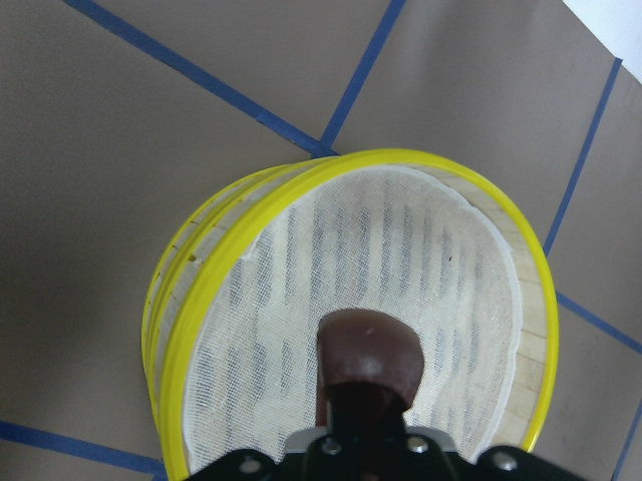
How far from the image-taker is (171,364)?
168 mm

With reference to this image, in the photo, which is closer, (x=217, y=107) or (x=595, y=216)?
(x=217, y=107)

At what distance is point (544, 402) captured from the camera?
264 millimetres

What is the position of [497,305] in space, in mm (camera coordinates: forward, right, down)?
(269, 100, 38)

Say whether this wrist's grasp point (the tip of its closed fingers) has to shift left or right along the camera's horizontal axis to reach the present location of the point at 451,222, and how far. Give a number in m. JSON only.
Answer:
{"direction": "right", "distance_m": 0.056}

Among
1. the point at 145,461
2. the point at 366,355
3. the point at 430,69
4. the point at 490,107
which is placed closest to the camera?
the point at 366,355

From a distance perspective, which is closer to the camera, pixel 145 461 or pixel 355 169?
pixel 355 169

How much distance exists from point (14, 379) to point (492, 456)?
256mm

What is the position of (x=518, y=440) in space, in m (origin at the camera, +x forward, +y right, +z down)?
(0.266, 0.111, 0.116)

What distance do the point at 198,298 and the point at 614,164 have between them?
0.42 meters

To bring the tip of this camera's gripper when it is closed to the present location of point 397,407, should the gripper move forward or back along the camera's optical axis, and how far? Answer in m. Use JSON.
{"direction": "back", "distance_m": 0.018}

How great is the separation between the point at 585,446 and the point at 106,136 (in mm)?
503

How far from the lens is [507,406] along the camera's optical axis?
0.28 metres

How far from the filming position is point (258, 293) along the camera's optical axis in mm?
207

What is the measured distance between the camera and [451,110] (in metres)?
0.35

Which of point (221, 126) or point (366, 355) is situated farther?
point (221, 126)

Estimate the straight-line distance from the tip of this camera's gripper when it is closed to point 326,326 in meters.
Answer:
0.03

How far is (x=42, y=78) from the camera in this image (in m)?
0.24

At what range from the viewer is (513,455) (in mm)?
106

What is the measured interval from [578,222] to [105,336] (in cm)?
39.4

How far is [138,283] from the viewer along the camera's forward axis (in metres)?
0.27

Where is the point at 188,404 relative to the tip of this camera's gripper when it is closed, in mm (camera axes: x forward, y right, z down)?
(29, -68, 9)

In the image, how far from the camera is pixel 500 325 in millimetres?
272

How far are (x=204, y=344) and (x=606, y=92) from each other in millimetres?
418

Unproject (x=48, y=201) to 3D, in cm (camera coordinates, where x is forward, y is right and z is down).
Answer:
(25.0, -15.0, -2.0)

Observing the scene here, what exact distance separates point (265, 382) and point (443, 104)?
242 mm

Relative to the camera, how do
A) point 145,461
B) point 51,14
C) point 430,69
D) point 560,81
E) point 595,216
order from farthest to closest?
point 595,216 > point 560,81 > point 430,69 > point 145,461 > point 51,14
